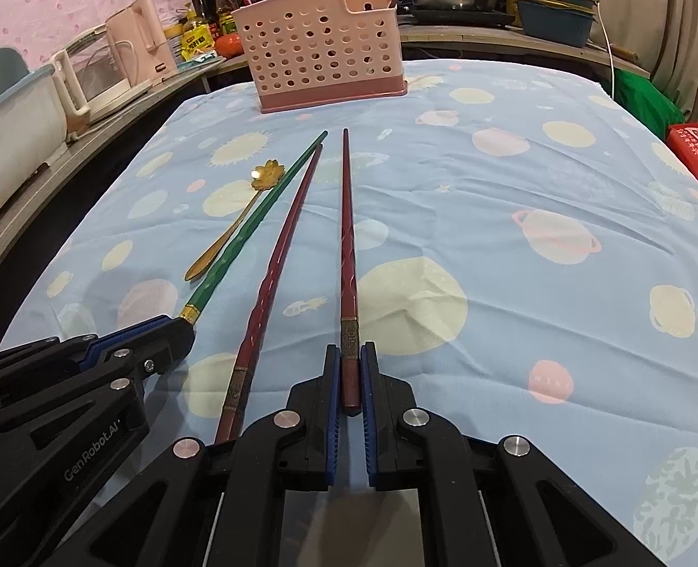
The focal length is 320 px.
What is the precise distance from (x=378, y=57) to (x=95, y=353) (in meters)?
0.36

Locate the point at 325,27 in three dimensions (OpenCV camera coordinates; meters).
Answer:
(-0.026, -0.271, 0.266)

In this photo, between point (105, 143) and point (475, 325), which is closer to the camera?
point (475, 325)

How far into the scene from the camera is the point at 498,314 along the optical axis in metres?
0.13

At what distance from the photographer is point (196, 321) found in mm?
156

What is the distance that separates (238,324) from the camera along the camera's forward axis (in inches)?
5.91

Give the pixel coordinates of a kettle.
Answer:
(86, 70)

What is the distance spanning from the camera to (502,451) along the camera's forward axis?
0.06m

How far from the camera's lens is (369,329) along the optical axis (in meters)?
0.14

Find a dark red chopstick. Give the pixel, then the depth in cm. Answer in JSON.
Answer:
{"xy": [346, 237], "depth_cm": 17.1}

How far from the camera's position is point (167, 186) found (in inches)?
10.88

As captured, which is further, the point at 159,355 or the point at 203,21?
the point at 203,21

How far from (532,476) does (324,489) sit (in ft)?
0.16

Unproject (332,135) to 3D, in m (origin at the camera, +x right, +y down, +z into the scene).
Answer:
(-0.014, -0.131, 0.268)

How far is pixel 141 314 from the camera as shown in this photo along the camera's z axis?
0.17 metres

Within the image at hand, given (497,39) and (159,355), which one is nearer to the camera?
(159,355)

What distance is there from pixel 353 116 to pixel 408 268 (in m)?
0.21

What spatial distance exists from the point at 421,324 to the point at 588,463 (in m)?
0.09

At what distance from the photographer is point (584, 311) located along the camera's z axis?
11.8 centimetres
